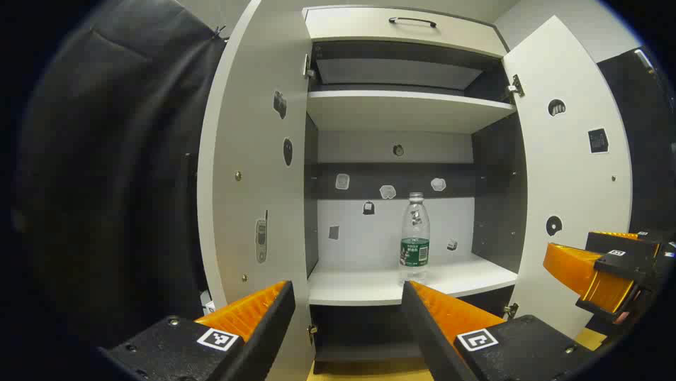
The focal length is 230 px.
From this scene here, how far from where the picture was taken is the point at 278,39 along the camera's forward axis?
0.720 feet

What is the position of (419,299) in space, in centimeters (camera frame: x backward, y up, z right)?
(-11.9, -7.7, 4.9)

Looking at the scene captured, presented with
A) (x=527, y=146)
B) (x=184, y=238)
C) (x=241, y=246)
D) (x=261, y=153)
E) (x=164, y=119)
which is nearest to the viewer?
(x=241, y=246)

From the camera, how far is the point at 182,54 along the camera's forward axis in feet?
1.613

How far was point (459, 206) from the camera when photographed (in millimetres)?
616

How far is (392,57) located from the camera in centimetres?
44.9

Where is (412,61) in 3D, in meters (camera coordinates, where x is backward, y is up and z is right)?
(-0.470, 0.375, 0.188)

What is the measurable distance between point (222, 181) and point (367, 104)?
0.389m

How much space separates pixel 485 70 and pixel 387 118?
12.95 inches

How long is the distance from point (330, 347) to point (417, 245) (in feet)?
1.136

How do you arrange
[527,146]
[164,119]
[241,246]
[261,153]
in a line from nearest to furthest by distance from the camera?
[241,246] → [261,153] → [527,146] → [164,119]

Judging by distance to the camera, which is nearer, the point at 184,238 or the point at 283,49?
the point at 283,49

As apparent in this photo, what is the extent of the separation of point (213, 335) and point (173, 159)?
0.710 m

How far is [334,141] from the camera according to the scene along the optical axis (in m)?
0.644

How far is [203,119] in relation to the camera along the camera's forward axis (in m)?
0.661

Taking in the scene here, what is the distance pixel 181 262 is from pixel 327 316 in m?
0.509

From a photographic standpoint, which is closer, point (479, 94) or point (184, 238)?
point (479, 94)

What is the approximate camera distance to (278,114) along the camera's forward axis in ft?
0.849

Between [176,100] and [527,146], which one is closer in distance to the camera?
[527,146]

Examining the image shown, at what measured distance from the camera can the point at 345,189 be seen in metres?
0.640

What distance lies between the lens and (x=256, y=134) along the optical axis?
20.0cm

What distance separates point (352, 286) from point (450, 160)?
49.1 centimetres

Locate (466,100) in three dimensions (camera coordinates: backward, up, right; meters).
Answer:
(-0.389, 0.216, 0.271)
